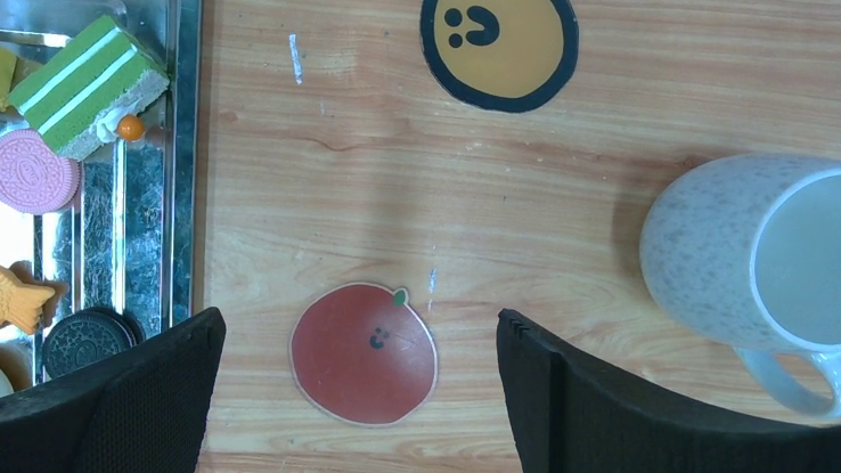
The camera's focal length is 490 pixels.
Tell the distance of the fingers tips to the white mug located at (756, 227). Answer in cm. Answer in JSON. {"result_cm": 17.0}
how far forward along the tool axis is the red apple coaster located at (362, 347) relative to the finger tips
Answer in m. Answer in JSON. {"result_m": 0.063}
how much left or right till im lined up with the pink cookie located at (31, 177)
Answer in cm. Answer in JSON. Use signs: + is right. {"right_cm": -17.8}
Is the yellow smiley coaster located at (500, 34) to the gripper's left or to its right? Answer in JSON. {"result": "right"}
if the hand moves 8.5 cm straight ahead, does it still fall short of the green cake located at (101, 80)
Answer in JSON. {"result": true}
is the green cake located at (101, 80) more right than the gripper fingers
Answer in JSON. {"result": false}
